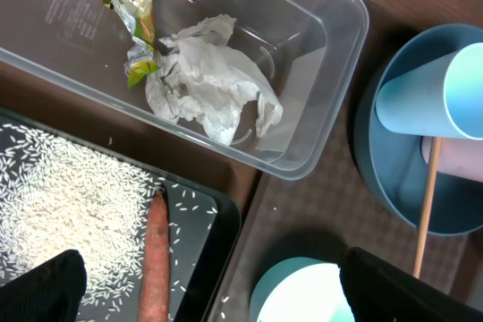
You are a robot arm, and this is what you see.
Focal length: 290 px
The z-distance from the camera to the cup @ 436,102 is 228 mm.
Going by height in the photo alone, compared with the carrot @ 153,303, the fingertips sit higher.
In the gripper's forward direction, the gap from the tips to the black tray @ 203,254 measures 138 mm.
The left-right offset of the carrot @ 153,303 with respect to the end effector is 48 mm to the left.
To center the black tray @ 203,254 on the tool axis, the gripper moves 6 mm to the left and 128 mm down.
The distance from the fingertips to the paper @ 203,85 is 151 mm.
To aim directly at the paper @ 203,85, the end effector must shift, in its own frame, up.
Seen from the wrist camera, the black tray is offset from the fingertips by 6 mm to the left.
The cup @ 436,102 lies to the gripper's right.
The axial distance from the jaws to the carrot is 95 mm.
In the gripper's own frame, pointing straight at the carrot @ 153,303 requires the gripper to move down.
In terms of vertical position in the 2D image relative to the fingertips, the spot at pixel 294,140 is further up.
